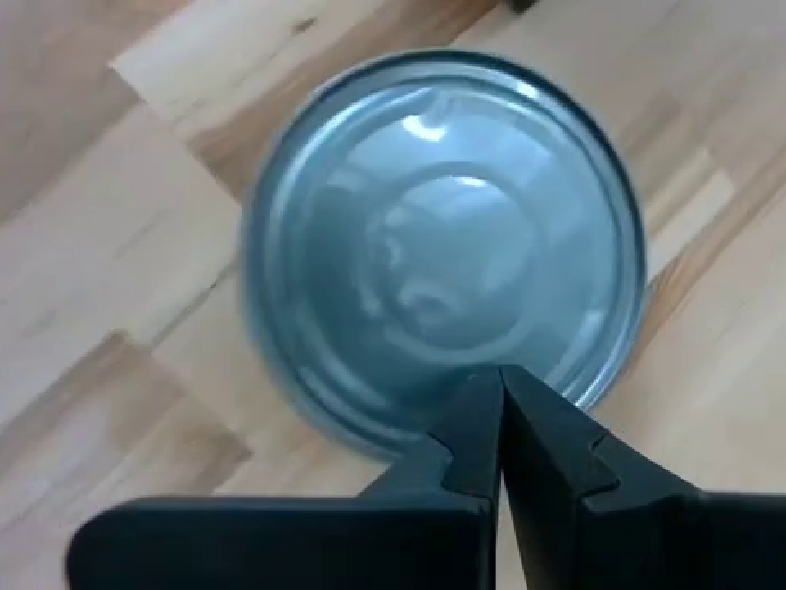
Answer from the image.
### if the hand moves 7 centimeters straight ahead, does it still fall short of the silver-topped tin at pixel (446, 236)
no

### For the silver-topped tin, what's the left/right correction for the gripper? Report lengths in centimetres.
left: 1.2 centimeters

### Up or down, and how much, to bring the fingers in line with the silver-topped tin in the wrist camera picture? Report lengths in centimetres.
up: 2.6 centimeters

